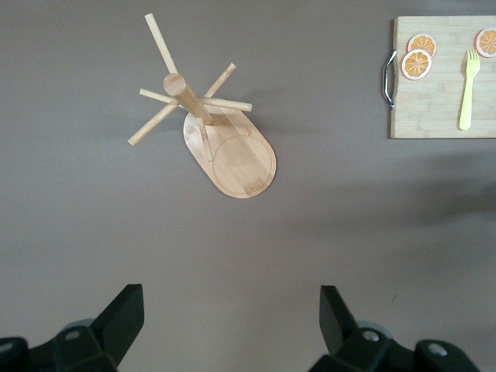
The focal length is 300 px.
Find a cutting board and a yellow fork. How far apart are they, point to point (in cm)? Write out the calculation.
Cutting board: pixel (426, 112), depth ≈ 60.7 cm
Yellow fork: pixel (473, 57), depth ≈ 59.5 cm
Gap in the image plane ≈ 13.7 cm
Depth gap = 60.7 − 59.5 = 1.2 cm
Total distance = √(gap in the image plane² + depth gap²) = √(13.7² + 1.2²) = 13.8 cm
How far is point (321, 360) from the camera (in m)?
0.09
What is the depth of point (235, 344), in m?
0.66
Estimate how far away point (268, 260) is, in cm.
64.5
